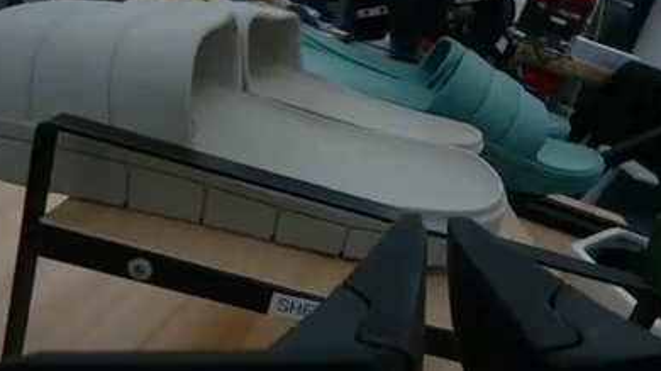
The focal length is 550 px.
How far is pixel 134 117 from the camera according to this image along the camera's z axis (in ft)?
0.587

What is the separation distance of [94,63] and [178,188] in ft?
0.155

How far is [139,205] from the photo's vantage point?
0.188 metres

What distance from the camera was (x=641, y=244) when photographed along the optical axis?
0.359 meters

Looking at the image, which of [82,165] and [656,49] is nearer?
[82,165]

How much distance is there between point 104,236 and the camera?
0.576ft

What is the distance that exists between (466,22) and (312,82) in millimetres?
313

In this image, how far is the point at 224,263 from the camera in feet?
0.584

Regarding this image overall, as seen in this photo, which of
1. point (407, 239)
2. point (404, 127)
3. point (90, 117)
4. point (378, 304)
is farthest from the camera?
point (404, 127)

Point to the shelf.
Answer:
(39, 238)

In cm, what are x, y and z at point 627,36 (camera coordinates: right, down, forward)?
(228.2, -114.1, 393.0)

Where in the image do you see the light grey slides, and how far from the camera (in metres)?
[161, 77], 0.177 metres

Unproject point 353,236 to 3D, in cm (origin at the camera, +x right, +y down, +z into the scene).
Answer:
(0.8, 1.7, 19.2)

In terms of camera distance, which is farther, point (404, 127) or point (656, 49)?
point (656, 49)

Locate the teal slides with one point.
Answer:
[509,119]

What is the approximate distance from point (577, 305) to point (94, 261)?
151 millimetres

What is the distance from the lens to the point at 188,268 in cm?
17.5

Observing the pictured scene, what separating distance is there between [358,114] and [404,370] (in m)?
0.235

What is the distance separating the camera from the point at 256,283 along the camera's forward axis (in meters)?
0.175

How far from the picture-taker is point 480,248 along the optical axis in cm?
8.7
